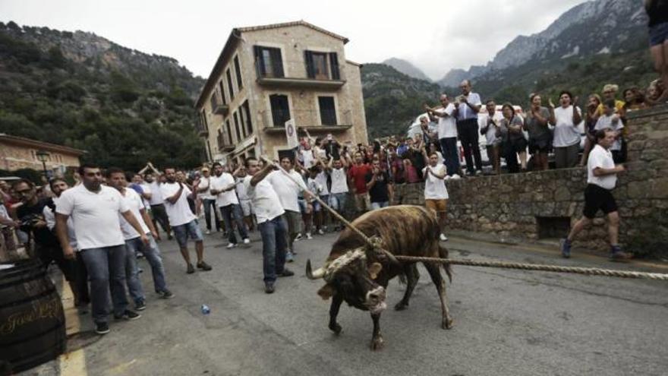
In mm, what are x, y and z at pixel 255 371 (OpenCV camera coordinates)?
(-691, 1610, 3027)

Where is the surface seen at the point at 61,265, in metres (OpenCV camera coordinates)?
(-4.29, 1.22, 5.42)

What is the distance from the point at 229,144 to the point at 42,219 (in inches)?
990

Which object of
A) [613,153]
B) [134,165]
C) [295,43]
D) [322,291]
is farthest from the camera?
[134,165]

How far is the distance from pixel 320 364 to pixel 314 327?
747 mm

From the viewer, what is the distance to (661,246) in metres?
4.99

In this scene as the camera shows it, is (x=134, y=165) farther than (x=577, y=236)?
Yes

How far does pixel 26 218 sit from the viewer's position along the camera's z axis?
5656 millimetres

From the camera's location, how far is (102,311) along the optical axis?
13.8 ft

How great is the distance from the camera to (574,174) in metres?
6.01

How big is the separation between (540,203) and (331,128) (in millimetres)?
19317

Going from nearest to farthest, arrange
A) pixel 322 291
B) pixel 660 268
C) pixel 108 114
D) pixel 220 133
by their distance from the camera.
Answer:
1. pixel 322 291
2. pixel 660 268
3. pixel 220 133
4. pixel 108 114

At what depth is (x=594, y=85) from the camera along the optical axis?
3416 centimetres

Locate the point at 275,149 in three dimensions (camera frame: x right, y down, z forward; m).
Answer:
(-4.04, -2.66, 23.64)

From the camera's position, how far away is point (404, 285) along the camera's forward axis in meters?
4.99

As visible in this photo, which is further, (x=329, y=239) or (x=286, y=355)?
(x=329, y=239)

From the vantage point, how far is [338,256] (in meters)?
3.34

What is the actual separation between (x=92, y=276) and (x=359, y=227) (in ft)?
10.9

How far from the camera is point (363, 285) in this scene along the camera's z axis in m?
3.04

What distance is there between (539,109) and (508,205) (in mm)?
2012

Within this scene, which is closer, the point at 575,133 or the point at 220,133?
the point at 575,133

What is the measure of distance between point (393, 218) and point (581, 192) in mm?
4254

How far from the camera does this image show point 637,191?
17.3ft
